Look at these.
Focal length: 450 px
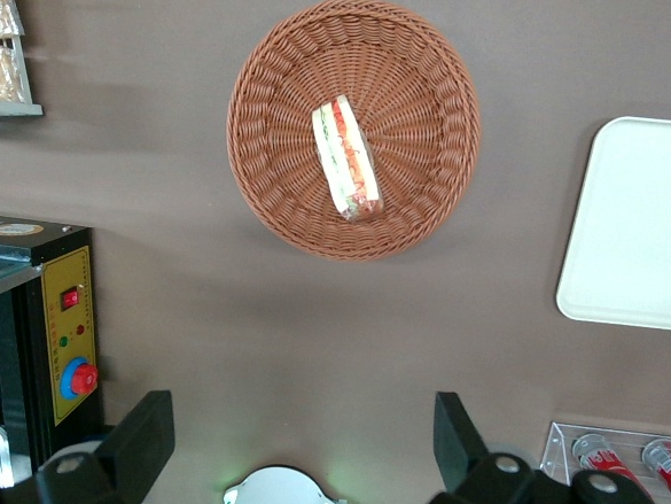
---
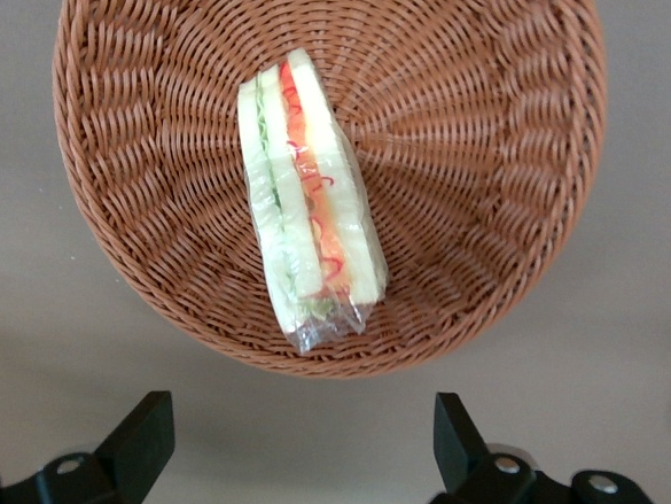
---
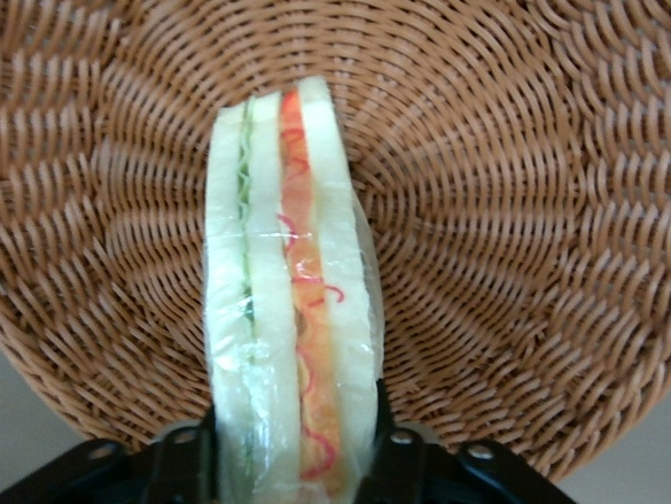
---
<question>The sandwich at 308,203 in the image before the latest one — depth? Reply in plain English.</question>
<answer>From where the picture was taken, the sandwich at 308,203 in the image before the latest one is about 209 mm away.</answer>
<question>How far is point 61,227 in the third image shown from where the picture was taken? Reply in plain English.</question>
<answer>The distance between the lens and point 61,227 in the third image shown is 199 mm.</answer>
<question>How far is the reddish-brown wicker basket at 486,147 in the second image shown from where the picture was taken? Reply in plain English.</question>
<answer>The reddish-brown wicker basket at 486,147 in the second image shown sits 271 mm from the camera.</answer>
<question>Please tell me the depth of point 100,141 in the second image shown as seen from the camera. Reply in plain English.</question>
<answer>By my estimate, point 100,141 in the second image shown is 260 mm from the camera.</answer>
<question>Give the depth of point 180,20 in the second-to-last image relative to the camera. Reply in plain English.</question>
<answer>Seen from the camera, point 180,20 in the second-to-last image lies at a depth of 262 mm.</answer>
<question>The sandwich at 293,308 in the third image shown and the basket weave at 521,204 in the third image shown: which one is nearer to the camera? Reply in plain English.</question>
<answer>Of the sandwich at 293,308 in the third image shown and the basket weave at 521,204 in the third image shown, the lower depth value goes to the sandwich.</answer>
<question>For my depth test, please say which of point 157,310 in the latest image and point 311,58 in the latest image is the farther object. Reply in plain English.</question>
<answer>In terms of distance to the camera, between point 157,310 in the latest image and point 311,58 in the latest image the larger belongs to point 157,310 in the latest image.</answer>
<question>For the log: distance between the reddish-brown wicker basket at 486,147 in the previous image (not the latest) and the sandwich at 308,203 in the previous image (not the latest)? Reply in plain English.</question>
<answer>The real-world distance between the reddish-brown wicker basket at 486,147 in the previous image (not the latest) and the sandwich at 308,203 in the previous image (not the latest) is approximately 129 mm.</answer>
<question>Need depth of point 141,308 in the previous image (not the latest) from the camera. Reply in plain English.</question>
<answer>Point 141,308 in the previous image (not the latest) appears at a camera distance of 340 mm.</answer>
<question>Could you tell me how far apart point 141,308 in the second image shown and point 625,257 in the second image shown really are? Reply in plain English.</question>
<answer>The distance from point 141,308 in the second image shown to point 625,257 in the second image shown is 349 mm.</answer>
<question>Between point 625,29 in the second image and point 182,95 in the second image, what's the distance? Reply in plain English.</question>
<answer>Point 625,29 in the second image and point 182,95 in the second image sit about 262 mm from each other.</answer>
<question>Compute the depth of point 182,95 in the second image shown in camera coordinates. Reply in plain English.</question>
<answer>Measured from the camera, point 182,95 in the second image shown is 274 mm away.</answer>
